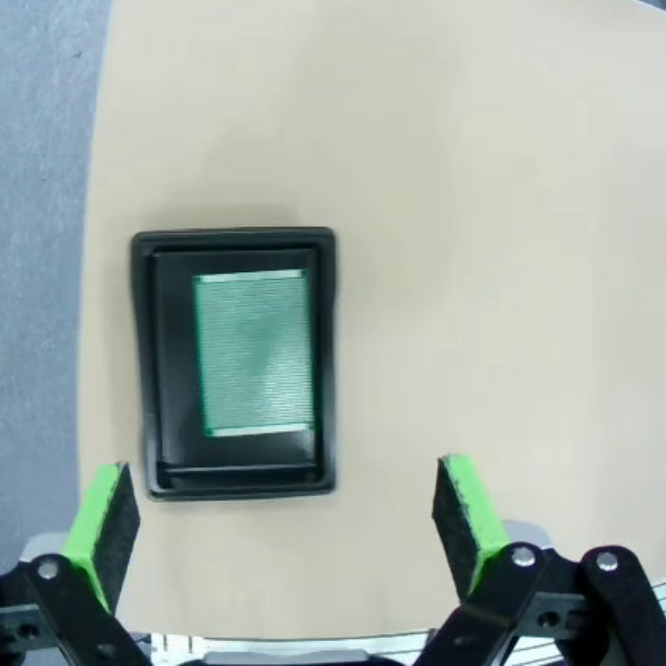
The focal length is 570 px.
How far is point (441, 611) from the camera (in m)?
0.447
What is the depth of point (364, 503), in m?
0.429
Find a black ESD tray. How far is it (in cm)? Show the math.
Location: (192, 465)
Edges: (233, 230), (233, 498)
Span in the image = 498 - 230 = 268 px
Actual span ~ 18.7 cm
Distance from the camera = focal length * actual span / span in the image = 570 * 18.7 / 268 = 39.8 cm
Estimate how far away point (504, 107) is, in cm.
40.9
